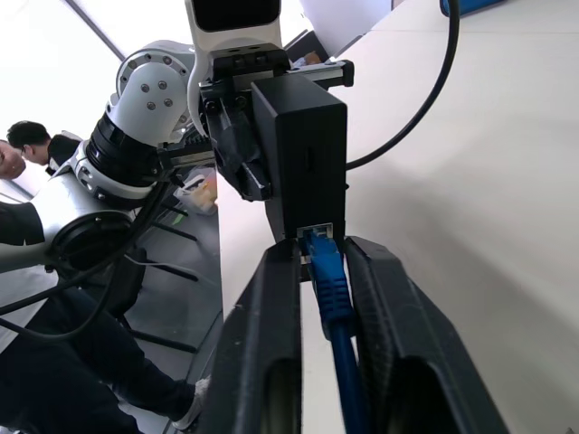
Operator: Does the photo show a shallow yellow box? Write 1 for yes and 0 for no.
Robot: 0
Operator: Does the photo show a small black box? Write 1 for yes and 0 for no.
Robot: 1
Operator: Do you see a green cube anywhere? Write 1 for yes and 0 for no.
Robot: 0
